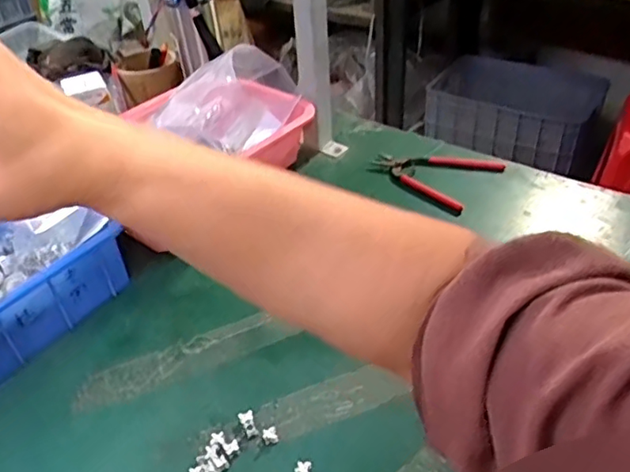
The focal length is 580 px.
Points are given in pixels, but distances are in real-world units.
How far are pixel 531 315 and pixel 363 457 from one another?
25.0 centimetres

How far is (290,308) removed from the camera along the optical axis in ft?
0.991

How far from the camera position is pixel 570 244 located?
282 millimetres

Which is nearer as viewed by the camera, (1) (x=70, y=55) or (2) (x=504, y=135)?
(1) (x=70, y=55)

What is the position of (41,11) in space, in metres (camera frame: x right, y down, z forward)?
(-1.011, -0.830, 2.153)

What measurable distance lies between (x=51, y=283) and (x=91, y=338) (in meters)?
0.068

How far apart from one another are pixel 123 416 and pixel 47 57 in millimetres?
592

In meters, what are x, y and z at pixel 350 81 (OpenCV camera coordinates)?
(0.129, -0.569, 2.139)

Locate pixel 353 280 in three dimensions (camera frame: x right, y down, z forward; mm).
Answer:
(19, 22, 287)

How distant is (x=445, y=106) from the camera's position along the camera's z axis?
1845 millimetres

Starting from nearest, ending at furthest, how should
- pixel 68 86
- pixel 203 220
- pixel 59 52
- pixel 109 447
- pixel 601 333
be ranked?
pixel 601 333 < pixel 203 220 < pixel 109 447 < pixel 68 86 < pixel 59 52

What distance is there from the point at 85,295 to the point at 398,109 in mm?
1459

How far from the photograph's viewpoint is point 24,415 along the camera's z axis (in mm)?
514

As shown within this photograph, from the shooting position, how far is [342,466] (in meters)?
0.460

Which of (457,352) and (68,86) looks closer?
(457,352)

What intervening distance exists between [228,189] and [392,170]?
20.21 inches

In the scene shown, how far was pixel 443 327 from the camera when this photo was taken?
284mm

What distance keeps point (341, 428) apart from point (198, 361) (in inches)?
6.06

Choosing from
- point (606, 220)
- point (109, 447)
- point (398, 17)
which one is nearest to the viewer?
point (109, 447)

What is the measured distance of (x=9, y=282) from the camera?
1.895 feet

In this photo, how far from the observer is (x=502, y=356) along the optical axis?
260mm

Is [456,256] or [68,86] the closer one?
[456,256]

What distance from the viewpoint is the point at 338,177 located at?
2.587 ft
